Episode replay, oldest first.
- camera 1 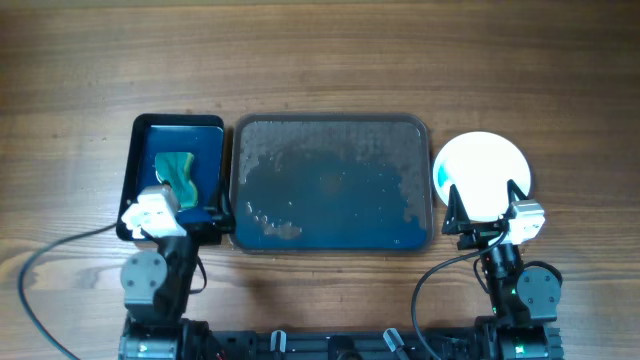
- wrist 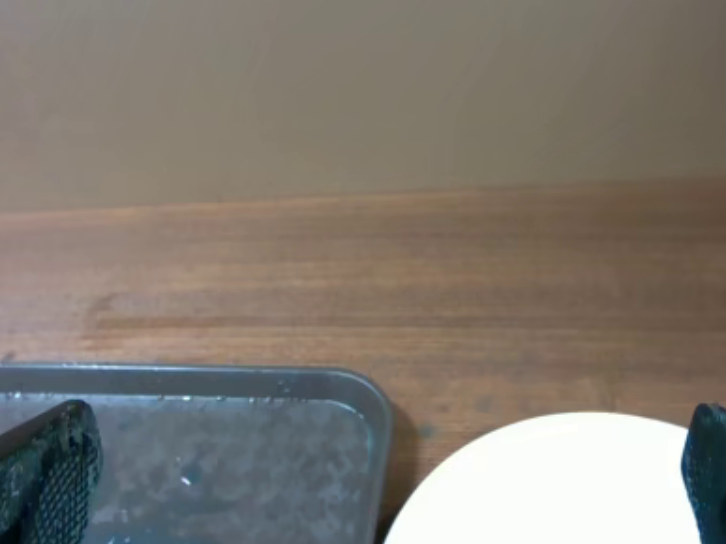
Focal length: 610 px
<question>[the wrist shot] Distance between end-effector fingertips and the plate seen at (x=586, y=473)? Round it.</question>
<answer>about 23 cm</answer>
